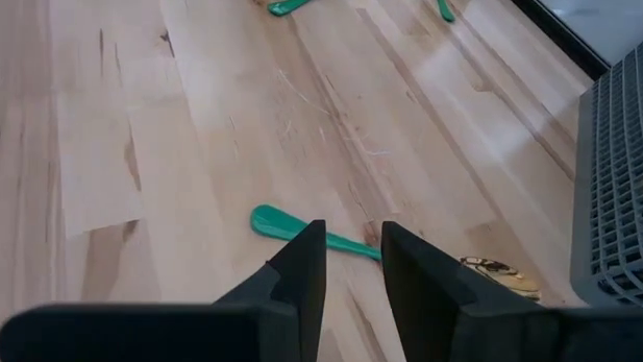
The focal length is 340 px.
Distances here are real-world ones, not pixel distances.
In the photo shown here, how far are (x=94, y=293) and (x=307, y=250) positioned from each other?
16.8cm

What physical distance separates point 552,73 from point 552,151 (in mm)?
163

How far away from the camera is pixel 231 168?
0.821 feet

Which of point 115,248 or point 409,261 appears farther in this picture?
point 115,248

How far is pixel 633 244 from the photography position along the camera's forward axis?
24.0 cm

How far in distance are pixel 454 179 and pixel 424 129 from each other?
5.8 cm

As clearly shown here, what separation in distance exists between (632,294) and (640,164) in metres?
0.109

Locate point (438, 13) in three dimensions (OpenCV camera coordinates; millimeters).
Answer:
(161, -232, 462)

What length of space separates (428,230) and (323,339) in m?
0.118

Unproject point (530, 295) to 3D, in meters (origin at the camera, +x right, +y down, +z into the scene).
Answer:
(0.142, 0.077, 0.227)

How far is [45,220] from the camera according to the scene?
0.200 meters

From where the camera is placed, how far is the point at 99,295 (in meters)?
0.187

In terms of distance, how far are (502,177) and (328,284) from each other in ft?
0.675

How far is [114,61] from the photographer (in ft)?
0.905

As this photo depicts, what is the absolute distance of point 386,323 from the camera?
0.219 meters

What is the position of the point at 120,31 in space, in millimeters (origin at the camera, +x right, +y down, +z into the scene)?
(-176, -131, 295)

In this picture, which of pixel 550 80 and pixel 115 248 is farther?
pixel 550 80

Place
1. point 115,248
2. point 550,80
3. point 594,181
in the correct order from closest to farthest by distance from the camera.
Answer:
point 115,248
point 594,181
point 550,80

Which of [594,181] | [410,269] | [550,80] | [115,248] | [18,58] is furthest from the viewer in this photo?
[550,80]

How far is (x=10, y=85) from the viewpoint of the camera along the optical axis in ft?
0.791

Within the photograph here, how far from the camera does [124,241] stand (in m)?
0.205

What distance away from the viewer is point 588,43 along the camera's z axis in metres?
0.487
